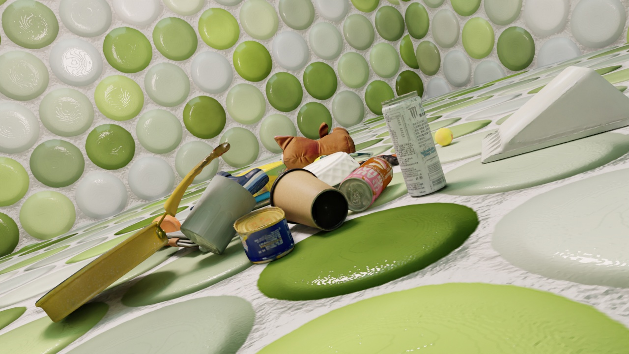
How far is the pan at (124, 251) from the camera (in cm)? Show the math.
Edges: (42, 308), (229, 148)
True size across the line of sight ≈ 37.6 cm
Apparent size = sqrt((229 - 42)^2 + (308 - 148)^2) = 246 px
Focal length ≈ 450 px
Depth = focal length * true size / apparent size = 450 * 37.6 / 246 = 68.8 cm
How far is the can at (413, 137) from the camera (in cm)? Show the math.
Edges: (398, 96), (429, 194)
True size across the line of sight ≈ 15.1 cm
Apparent size = sqrt((429 - 398)^2 + (194 - 96)^2) = 103 px
Depth = focal length * true size / apparent size = 450 * 15.1 / 103 = 66.0 cm
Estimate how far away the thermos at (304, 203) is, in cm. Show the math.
Edges: (275, 180), (342, 223)
True size across the line of sight ≈ 12.3 cm
Apparent size = sqrt((342 - 275)^2 + (223 - 180)^2) = 80 px
Depth = focal length * true size / apparent size = 450 * 12.3 / 80 = 69.2 cm
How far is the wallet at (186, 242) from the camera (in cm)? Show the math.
Edges: (165, 233), (237, 238)
True size across the line of sight ≈ 13.6 cm
Apparent size = sqrt((237 - 165)^2 + (238 - 233)^2) = 72 px
Depth = focal length * true size / apparent size = 450 * 13.6 / 72 = 85.0 cm
